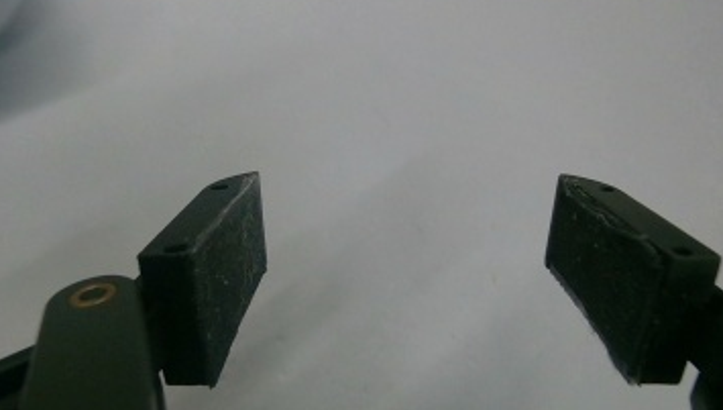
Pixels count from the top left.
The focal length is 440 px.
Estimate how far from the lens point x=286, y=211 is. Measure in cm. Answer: 15.6 cm
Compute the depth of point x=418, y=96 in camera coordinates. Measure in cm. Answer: 18.9 cm
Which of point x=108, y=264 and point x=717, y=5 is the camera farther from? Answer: point x=717, y=5
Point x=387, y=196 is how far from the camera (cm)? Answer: 16.5 cm
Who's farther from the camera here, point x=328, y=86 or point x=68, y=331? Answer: point x=328, y=86
